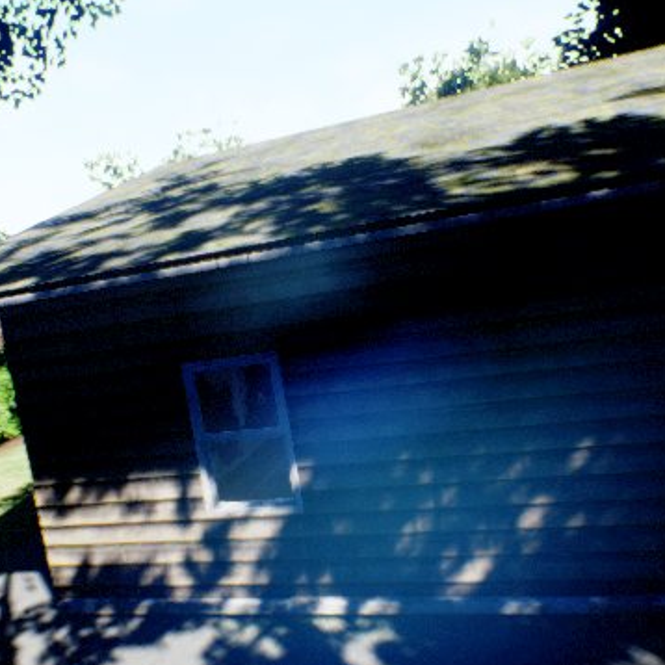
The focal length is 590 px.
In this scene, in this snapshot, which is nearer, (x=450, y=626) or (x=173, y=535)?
(x=450, y=626)

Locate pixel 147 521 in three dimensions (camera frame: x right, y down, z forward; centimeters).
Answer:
(-196, 199, 624)

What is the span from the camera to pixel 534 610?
17.2 ft

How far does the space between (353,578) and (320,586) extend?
1.18ft

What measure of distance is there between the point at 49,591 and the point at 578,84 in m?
9.23

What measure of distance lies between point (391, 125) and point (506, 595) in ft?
20.4

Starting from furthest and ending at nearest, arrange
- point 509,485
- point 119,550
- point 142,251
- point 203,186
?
point 203,186 > point 119,550 > point 509,485 > point 142,251

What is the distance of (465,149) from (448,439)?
2646mm

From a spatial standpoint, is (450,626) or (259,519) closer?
(450,626)

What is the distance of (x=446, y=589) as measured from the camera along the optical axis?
218 inches

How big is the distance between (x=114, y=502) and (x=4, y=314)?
7.71 ft

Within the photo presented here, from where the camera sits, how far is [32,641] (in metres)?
6.19

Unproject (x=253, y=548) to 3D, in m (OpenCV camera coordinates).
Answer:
(-0.80, 2.18, 5.98)

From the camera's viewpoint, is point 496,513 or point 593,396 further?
point 496,513

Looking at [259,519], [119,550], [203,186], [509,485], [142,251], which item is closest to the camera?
[142,251]

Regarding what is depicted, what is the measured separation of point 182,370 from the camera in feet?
19.4

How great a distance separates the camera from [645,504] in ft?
16.5

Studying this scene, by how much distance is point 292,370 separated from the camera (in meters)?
5.64

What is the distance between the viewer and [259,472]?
10.5 m

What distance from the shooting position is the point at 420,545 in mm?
5548

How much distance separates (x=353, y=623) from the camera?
5670 millimetres

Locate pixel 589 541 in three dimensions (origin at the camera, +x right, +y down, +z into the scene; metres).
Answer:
(2.22, 1.80, 5.17)

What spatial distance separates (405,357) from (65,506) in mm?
4130
